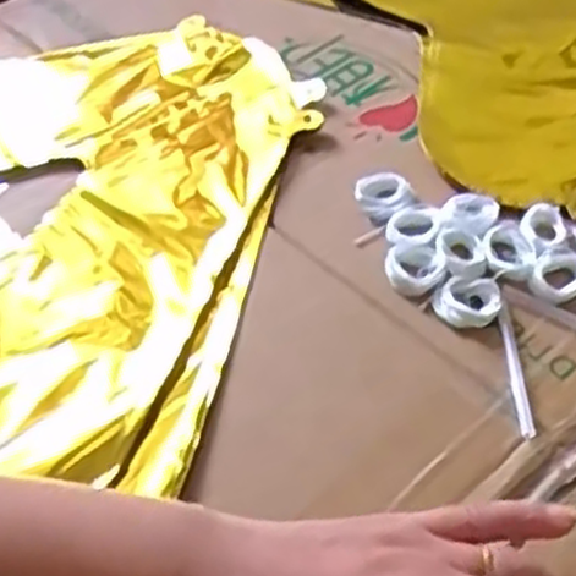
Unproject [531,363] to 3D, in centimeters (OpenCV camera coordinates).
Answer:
(11.0, 3.4, 43.6)

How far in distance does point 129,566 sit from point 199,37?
39.2 centimetres

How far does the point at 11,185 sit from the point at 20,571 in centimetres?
28.0

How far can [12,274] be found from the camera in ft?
1.585

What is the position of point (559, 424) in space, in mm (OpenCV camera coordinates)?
(117, 59, 414)

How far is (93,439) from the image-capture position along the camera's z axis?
0.417 metres

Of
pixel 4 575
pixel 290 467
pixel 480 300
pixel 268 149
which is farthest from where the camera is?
pixel 268 149

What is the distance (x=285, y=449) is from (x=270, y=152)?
187mm

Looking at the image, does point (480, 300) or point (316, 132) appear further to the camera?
point (316, 132)

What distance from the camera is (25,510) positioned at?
1.019 feet

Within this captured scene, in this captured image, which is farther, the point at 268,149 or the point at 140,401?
the point at 268,149

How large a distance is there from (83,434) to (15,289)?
9.6 centimetres

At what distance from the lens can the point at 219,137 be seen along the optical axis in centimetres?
54.9

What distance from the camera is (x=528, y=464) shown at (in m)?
0.403

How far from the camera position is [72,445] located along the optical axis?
41.7 cm

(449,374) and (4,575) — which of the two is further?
(449,374)

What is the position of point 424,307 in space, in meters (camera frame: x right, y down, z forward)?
(0.065, 0.009, 0.462)

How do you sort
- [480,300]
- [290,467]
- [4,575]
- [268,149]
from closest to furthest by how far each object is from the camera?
[4,575], [290,467], [480,300], [268,149]

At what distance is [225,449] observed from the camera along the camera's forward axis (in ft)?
1.343

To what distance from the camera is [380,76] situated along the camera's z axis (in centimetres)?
59.2

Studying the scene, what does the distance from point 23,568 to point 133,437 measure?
12.4 centimetres

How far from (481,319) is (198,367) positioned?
5.23 inches

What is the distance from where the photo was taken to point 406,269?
1.550 ft
